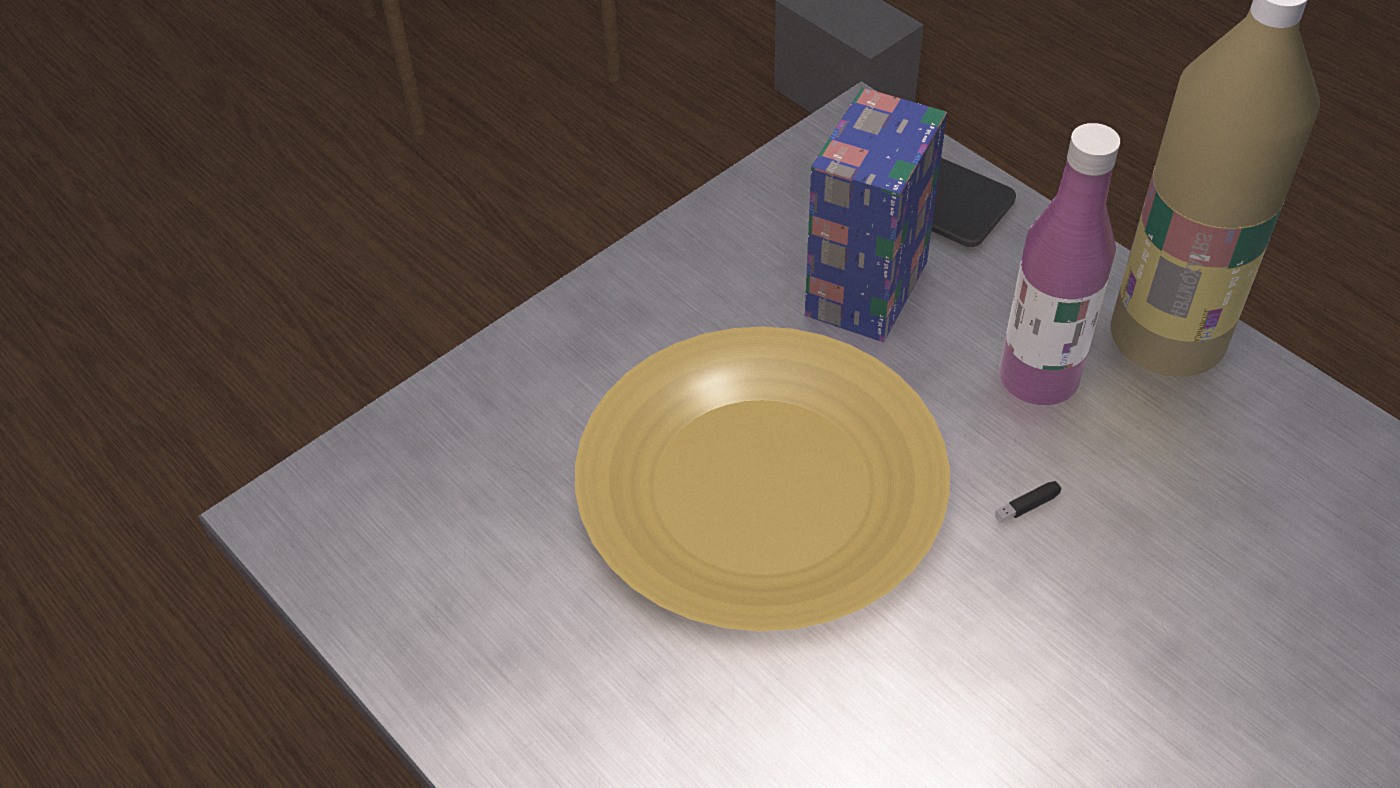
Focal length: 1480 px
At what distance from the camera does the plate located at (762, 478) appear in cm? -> 105 centimeters.
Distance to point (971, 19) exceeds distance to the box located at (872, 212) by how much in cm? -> 184 centimeters.
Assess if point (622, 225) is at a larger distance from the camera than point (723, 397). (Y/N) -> Y.
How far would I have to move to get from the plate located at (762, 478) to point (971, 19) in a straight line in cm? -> 204 centimeters.
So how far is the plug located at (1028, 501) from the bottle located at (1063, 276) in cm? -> 16 centimeters.
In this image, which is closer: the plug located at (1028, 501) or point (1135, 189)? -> The plug located at (1028, 501).
